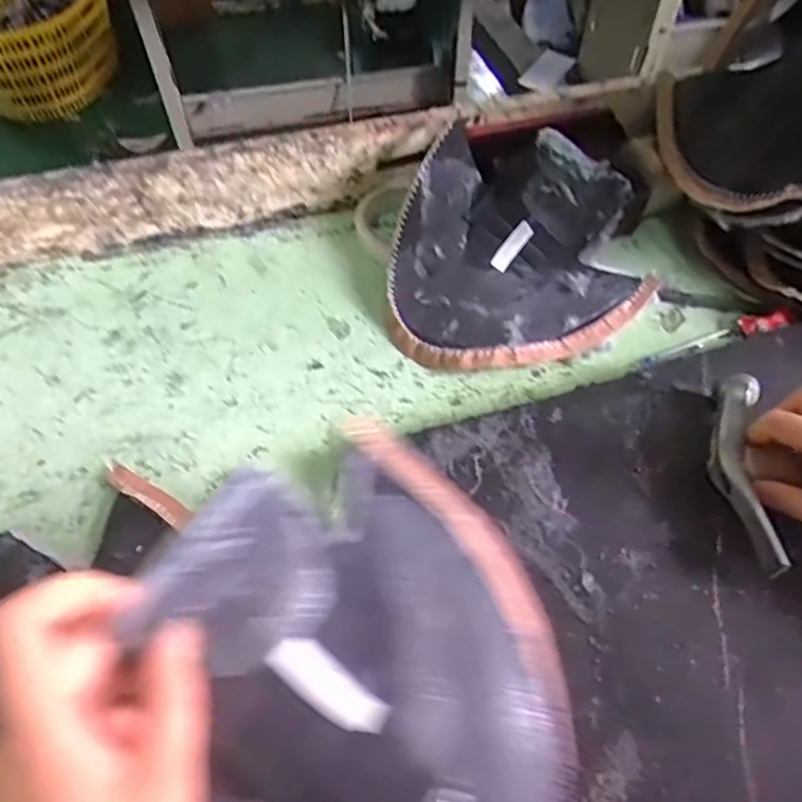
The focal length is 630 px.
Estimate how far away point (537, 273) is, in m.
0.481
